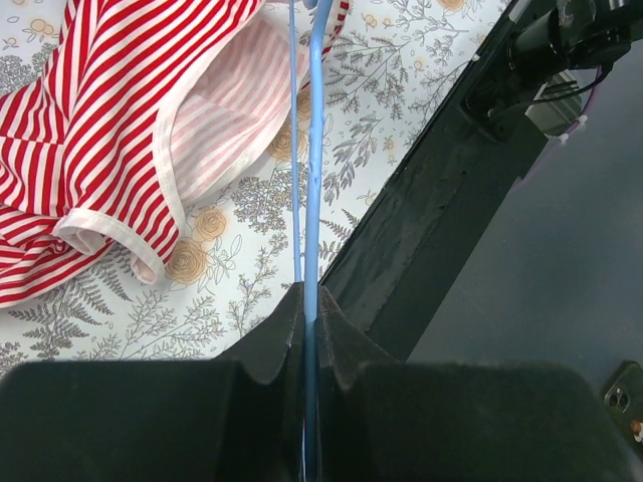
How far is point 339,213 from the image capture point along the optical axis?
0.391 m

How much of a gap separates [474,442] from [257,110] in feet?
1.232

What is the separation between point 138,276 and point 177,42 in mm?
189

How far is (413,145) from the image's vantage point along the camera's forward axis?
1.365 ft

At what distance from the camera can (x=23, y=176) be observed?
275mm

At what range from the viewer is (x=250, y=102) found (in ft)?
1.207

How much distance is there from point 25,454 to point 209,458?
14mm

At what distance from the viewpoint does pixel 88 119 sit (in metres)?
0.251

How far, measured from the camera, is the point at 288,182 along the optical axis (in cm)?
37.8

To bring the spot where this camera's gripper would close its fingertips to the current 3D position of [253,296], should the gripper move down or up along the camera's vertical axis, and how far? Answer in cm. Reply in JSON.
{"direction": "down", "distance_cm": 3.0}

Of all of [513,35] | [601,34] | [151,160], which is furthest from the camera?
[513,35]

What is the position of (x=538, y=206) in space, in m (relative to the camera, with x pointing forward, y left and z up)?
(0.459, -0.263, 0.045)

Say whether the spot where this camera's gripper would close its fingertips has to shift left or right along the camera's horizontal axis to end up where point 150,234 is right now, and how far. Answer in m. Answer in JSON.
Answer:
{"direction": "left", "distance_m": 0.116}

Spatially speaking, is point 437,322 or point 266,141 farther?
point 437,322

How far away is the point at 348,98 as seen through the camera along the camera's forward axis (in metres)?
0.396

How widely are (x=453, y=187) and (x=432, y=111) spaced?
0.084 meters

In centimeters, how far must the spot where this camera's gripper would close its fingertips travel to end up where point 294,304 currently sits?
3.3

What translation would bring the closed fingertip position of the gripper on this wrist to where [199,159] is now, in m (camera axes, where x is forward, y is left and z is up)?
(0.163, 0.089, 0.086)

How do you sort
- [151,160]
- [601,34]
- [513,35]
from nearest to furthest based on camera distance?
1. [151,160]
2. [601,34]
3. [513,35]

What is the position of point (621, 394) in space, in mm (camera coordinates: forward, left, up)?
(485, -383, -186)

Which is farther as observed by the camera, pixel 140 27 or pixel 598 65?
pixel 598 65

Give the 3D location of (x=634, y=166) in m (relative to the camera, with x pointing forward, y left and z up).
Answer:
(0.502, -0.414, 0.101)

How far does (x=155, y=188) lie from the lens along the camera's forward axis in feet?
0.932

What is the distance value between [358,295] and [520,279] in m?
0.201

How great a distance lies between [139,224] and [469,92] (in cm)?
36.7

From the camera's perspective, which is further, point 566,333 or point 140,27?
point 566,333

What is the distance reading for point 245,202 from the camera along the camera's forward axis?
1.199ft
